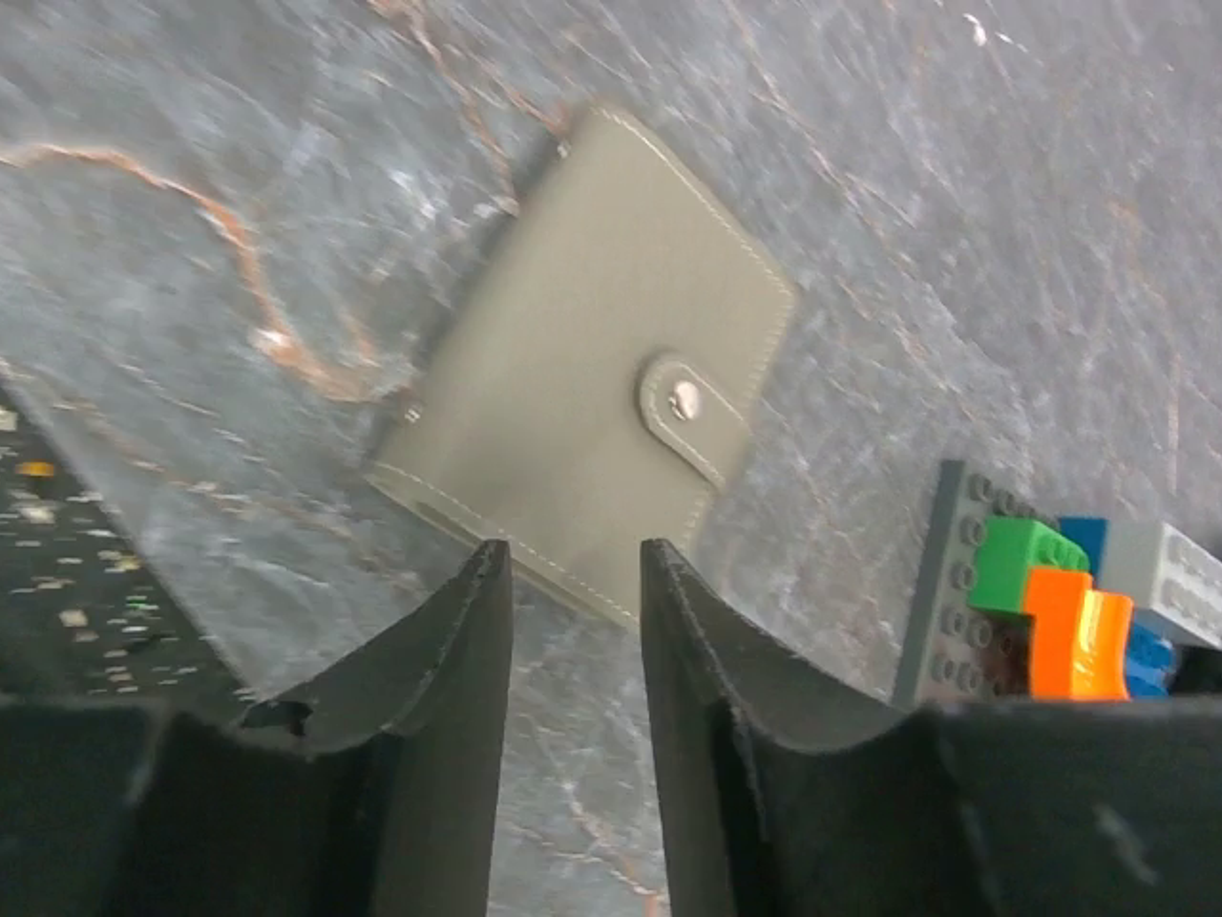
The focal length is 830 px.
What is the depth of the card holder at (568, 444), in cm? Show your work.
Physical span ≈ 8.0 cm
Edges: (475, 287), (748, 448)
Apparent span = √((748 − 475)² + (448 − 287)²) = 317 px
Depth = focal length × physical span / apparent span = 830 × 8.0 / 317 = 20.9 cm
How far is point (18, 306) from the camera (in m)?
0.144
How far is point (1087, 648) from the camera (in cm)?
26.1
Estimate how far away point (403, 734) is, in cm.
6.4
